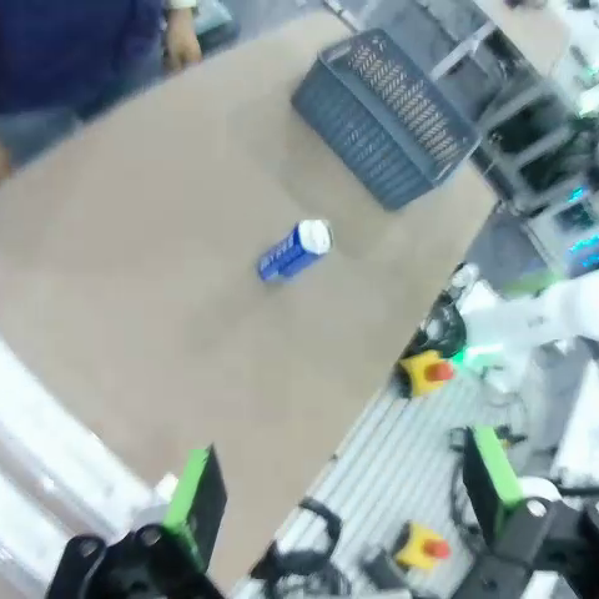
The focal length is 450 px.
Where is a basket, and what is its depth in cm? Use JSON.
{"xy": [350, 109], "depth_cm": 67.9}
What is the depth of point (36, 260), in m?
0.487
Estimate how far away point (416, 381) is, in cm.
85.1
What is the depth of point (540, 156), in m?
2.417
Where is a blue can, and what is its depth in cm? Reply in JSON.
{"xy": [307, 242], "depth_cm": 53.3}
